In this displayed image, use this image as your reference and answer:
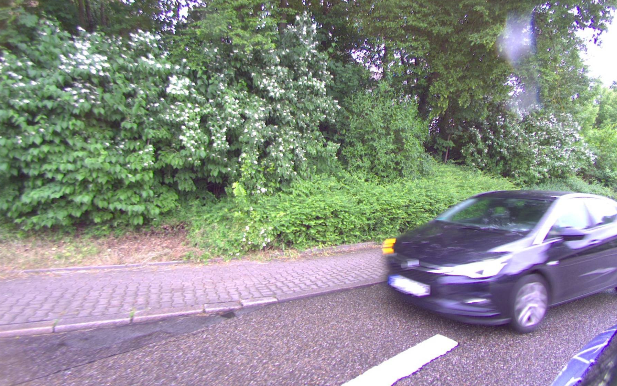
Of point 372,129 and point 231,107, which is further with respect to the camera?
point 372,129

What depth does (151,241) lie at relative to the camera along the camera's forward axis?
620 centimetres

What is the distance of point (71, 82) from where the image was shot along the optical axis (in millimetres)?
5434

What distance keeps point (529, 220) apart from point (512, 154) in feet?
24.7

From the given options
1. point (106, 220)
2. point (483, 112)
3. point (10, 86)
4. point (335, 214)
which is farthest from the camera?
point (483, 112)

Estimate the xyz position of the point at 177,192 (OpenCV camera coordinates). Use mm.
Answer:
(-2657, -14, 6919)

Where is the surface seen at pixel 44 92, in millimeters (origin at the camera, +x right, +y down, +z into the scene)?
(-4036, -1484, 5217)

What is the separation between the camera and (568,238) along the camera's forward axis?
3.87m

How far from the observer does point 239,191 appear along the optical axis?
713 cm

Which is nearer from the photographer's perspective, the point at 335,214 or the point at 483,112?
the point at 335,214

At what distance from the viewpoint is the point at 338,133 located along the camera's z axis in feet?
31.5

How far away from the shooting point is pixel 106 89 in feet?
19.0

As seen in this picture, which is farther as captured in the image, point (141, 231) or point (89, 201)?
point (141, 231)

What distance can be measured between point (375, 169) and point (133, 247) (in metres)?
5.69

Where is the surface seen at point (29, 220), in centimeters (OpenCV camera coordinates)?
(-466, 43, 573)

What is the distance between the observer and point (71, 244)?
5.92 meters

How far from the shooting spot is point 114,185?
20.2 feet

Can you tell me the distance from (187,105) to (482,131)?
37.0 feet

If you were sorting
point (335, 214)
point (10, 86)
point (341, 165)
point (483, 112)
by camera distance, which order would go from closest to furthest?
1. point (10, 86)
2. point (335, 214)
3. point (341, 165)
4. point (483, 112)

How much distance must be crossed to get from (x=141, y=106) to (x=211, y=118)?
1.38 meters

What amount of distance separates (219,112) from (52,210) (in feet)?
10.5

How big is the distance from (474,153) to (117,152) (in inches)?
458

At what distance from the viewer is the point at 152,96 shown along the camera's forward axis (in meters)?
6.13
